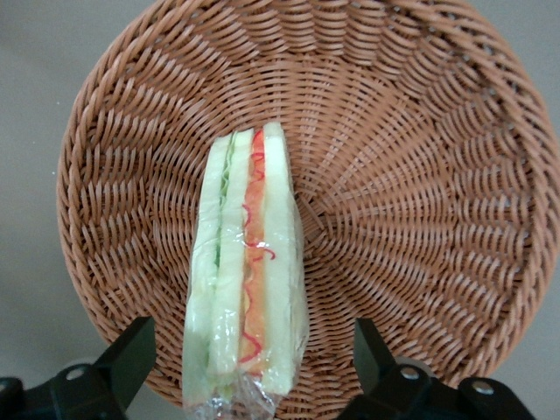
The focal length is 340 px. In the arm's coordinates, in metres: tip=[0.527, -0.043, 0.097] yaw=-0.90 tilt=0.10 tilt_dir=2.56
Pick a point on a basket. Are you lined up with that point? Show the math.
Basket: pixel (411, 113)
Where the gripper would land: (257, 323)
Offset right in the image ≈ 0.088 m
Offset up in the image ≈ 0.103 m
Image right, in the arm's axes = (cos(yaw), sin(yaw)) = (cos(-0.90), sin(-0.90)) = (0.622, -0.783)
Image up, in the arm's axes = (-sin(yaw), cos(yaw)) = (0.783, 0.622)
Move = offset right × image right + offset up × image up = 0.088 × (0.622, -0.783) + 0.103 × (0.783, 0.622) = (0.135, -0.005) m
Goal = tip + move = (0.527, -0.043) + (0.135, -0.005) = (0.662, -0.048) m
Distance to move = √(0.135² + (-0.005)²) = 0.135 m
Lined up (within 0.02 m)? 0.135 ≥ 0.02, so no
